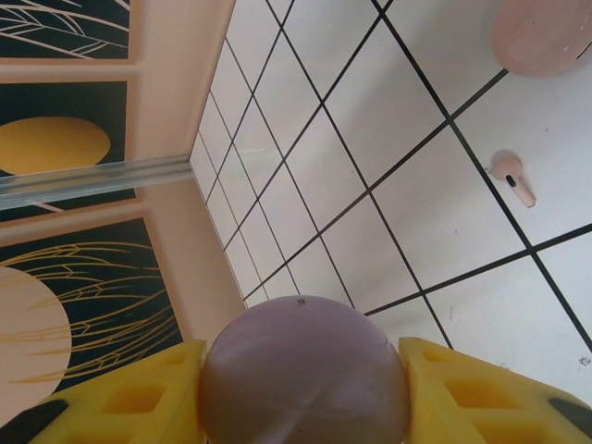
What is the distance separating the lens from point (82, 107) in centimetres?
55.0

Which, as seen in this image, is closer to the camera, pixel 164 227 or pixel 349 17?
pixel 349 17

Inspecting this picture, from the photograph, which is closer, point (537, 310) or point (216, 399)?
point (216, 399)

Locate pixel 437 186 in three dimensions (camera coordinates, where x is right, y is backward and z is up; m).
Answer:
(0.105, -0.271, 0.029)

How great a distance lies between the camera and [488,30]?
8.51 inches

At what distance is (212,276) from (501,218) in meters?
0.58

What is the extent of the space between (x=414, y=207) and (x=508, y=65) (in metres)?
0.12

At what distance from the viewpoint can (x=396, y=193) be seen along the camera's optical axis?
1.002 feet

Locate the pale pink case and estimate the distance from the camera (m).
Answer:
(545, 33), 0.179 m

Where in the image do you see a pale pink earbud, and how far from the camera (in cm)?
(514,176), 21.9 cm

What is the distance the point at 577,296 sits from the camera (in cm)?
20.9

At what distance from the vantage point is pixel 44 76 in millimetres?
475

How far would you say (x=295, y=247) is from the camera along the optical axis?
18.34 inches

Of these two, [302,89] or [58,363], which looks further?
[58,363]

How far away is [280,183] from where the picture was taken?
0.46 meters

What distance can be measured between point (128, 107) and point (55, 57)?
0.446 feet

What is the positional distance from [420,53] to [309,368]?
0.25 meters

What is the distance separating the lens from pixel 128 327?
63.3cm

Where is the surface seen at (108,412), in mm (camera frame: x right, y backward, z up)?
(-34, -65, -33)
